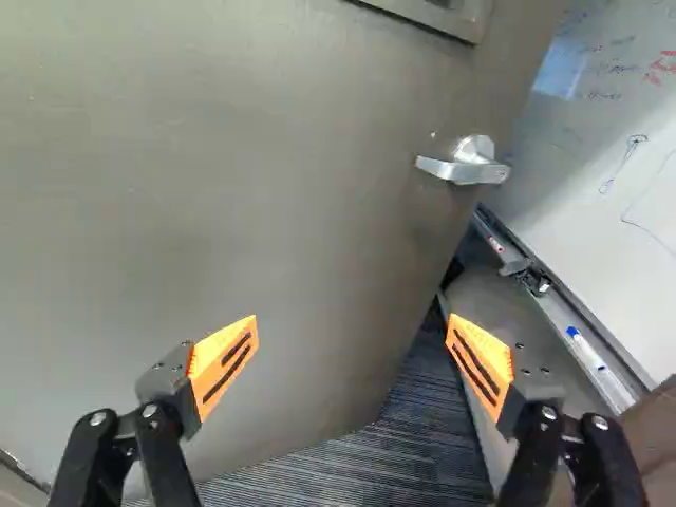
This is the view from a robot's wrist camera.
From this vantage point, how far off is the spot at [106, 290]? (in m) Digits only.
0.336

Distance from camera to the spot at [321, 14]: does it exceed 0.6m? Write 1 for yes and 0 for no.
0

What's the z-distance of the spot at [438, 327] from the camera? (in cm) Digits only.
151.1

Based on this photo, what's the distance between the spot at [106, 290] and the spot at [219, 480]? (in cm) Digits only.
82.3

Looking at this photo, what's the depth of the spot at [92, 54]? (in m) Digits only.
0.214

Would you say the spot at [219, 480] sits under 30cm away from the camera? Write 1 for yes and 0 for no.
0

